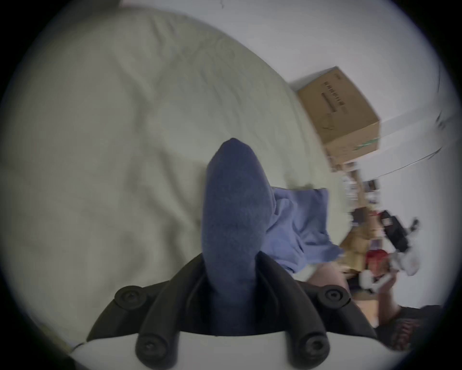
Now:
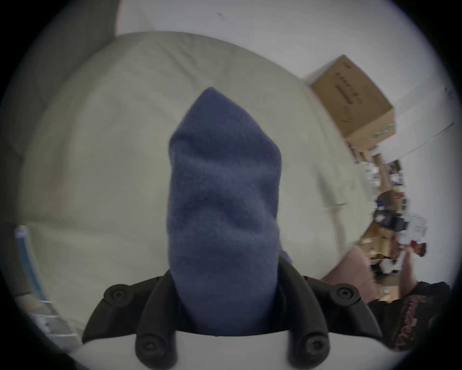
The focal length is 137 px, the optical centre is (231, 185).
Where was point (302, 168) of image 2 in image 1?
[267, 144]
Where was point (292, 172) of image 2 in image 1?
[252, 143]
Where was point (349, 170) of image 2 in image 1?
[325, 175]
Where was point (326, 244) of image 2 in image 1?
[296, 255]
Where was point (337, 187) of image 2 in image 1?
[312, 185]
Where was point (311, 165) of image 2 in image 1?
[281, 148]
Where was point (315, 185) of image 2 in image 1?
[285, 171]
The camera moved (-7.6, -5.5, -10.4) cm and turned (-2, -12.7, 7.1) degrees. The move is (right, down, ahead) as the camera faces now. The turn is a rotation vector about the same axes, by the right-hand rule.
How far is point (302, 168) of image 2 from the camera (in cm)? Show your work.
Match in image 1: (267, 144)
Lens distortion: too large to triangulate
Depth by eye: about 33.5 cm
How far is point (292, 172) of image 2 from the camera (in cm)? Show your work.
Match in image 1: (252, 143)
Lens distortion: too large to triangulate
Depth by eye: about 31.2 cm
